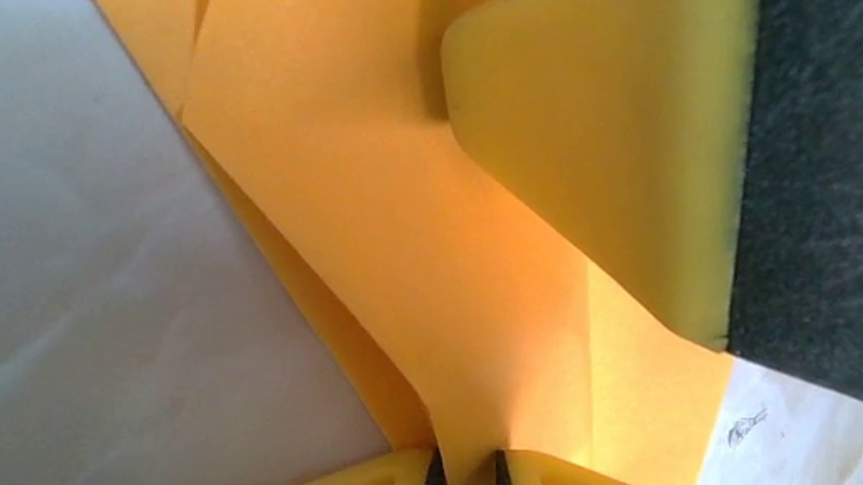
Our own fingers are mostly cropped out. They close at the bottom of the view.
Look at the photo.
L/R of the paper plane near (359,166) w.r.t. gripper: Left
